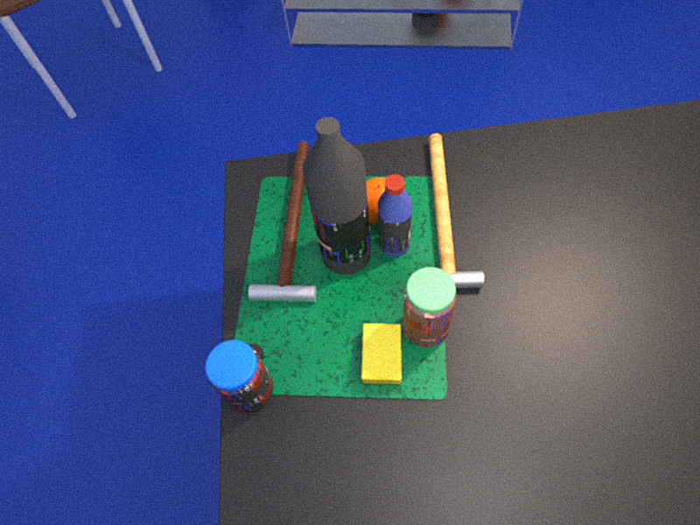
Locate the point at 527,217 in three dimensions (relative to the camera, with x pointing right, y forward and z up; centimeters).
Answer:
(31.7, 96.7, 8.1)

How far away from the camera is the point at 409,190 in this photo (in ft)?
3.322

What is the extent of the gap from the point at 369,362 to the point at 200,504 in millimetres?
798

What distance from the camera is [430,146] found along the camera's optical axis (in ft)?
3.419

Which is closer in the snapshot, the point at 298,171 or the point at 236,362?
the point at 236,362

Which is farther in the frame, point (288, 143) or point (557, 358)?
point (288, 143)

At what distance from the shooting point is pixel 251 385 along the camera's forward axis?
74.0 cm

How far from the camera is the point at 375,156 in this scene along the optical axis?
106.4cm

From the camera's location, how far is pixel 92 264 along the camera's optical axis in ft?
5.670

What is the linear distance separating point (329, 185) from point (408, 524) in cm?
47.1

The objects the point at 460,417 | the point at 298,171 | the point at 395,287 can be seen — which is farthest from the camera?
the point at 298,171

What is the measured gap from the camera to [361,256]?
90.0cm

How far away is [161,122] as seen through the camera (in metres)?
2.031

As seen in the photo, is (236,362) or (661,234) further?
(661,234)

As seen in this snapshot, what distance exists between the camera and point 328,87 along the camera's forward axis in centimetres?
206.0

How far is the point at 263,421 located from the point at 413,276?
31.6 centimetres

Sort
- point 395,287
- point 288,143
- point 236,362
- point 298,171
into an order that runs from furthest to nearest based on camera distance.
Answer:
point 288,143, point 298,171, point 395,287, point 236,362

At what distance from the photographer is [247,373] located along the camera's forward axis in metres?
0.729

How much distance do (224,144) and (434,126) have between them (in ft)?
2.477

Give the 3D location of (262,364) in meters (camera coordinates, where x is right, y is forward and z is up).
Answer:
(-0.125, 0.767, -0.144)

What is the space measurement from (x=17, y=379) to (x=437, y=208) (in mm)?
1324

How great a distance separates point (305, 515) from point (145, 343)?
0.992 m

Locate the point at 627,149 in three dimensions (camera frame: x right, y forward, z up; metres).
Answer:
(0.528, 1.028, 0.215)
